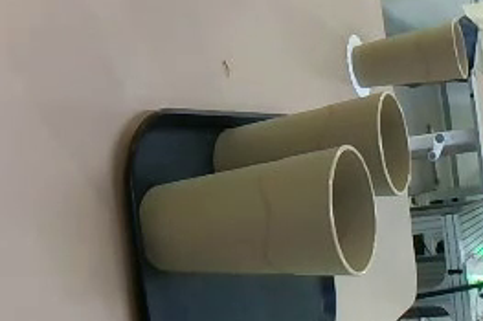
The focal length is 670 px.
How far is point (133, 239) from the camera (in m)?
0.470
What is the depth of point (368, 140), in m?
0.508
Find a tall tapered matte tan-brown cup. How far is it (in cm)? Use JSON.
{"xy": [296, 215], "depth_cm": 41.0}
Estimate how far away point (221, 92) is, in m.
0.613
